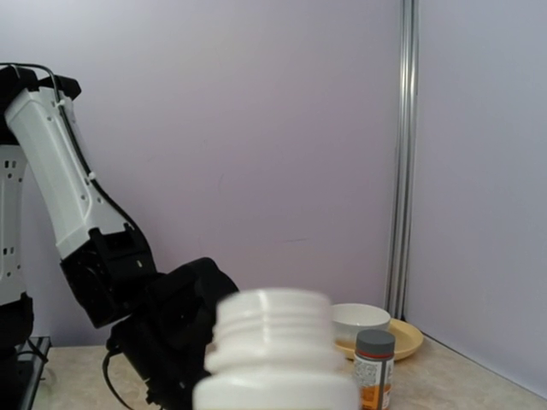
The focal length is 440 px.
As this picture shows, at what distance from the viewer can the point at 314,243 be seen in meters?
0.906

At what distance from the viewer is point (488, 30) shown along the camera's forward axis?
714 mm

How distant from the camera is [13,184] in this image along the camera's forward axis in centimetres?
47.0

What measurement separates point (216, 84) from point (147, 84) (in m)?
0.129

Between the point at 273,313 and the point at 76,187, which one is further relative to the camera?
the point at 76,187

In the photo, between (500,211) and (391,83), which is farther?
(391,83)

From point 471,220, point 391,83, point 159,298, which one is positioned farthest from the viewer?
point 391,83

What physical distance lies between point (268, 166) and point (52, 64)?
0.443m

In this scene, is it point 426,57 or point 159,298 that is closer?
point 159,298

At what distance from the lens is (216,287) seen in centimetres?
36.5

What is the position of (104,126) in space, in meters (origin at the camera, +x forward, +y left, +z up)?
(0.738, 0.291, 0.139)

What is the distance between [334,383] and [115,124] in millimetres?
750

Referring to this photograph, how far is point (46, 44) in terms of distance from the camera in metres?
0.685

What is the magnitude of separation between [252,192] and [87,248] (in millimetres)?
492

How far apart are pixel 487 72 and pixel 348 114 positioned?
29.6 cm

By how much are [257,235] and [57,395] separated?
46.5 centimetres

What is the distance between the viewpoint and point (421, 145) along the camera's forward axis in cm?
91.7

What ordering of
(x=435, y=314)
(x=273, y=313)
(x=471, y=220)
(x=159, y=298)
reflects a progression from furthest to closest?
(x=435, y=314) > (x=471, y=220) > (x=159, y=298) > (x=273, y=313)

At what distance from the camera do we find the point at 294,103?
33.80 inches

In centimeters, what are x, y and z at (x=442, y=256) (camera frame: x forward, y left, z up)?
(85.3, -35.4, -10.5)

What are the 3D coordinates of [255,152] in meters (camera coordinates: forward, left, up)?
(0.841, 0.027, 0.102)

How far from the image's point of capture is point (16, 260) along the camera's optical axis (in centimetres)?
49.0

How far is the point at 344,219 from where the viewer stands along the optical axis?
36.47 inches
